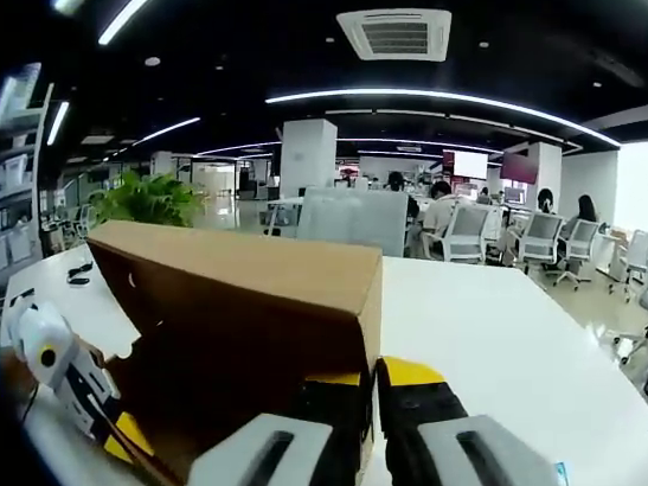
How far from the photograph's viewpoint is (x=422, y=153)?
4662 millimetres

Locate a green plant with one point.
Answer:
(143, 199)

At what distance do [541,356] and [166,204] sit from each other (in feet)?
2.995

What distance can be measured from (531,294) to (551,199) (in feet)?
7.157

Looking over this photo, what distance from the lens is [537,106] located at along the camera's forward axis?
7.665 feet

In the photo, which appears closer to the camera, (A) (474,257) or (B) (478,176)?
(A) (474,257)

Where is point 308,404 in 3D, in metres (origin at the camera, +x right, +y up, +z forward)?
(-0.007, -0.054, 0.071)

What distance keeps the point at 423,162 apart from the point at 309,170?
239.9 centimetres

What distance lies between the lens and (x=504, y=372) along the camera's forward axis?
275 millimetres

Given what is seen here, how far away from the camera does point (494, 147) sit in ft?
14.310

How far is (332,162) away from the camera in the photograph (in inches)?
212.58

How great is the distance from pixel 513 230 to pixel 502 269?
2.180m

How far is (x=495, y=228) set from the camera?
2.590 metres

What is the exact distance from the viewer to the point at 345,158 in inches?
203.13

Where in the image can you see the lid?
(238, 282)

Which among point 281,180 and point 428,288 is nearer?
point 428,288

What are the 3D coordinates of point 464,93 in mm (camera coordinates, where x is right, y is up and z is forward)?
(2013, 2297, 2807)

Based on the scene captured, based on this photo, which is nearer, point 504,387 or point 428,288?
point 504,387

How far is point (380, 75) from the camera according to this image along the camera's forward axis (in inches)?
111.66
